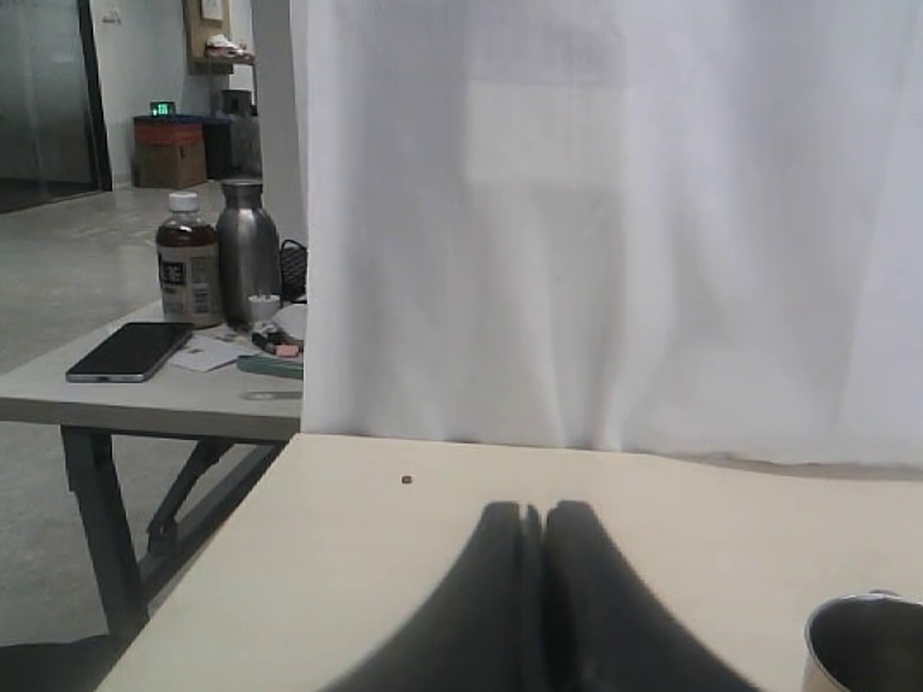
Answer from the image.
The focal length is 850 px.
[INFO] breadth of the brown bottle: 6.9 cm
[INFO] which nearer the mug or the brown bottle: the mug
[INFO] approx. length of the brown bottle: 16.3 cm
